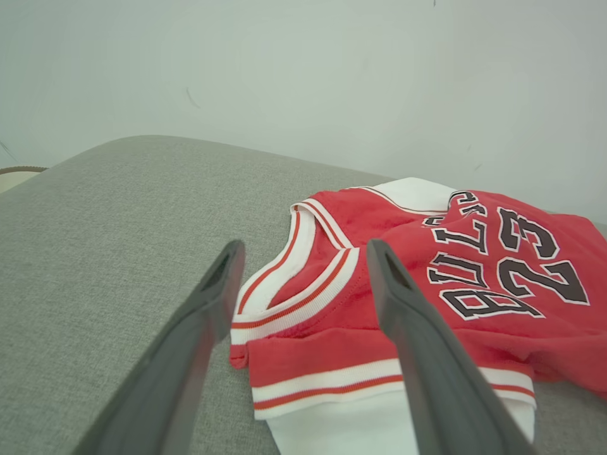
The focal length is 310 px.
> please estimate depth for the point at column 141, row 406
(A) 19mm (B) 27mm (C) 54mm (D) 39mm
(C) 54mm
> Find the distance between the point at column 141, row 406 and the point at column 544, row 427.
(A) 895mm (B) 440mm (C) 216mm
(C) 216mm
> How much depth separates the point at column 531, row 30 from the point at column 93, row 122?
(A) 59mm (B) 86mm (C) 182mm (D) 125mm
(D) 125mm
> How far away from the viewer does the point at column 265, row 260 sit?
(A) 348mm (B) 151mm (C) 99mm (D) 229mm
(D) 229mm
